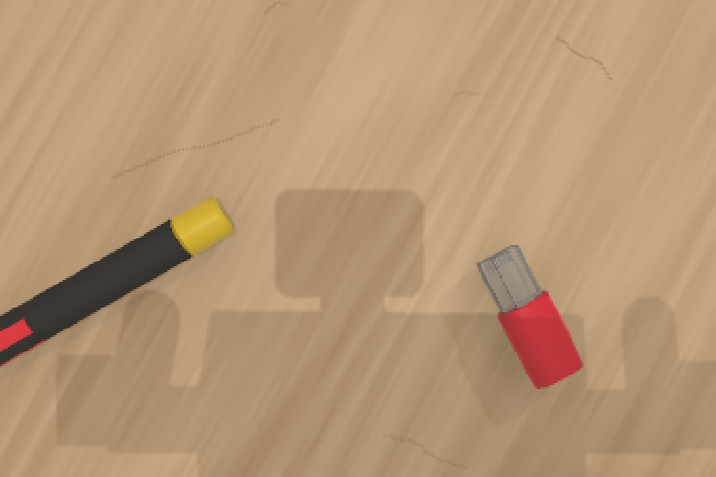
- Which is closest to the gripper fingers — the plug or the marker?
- The closer one is the plug.
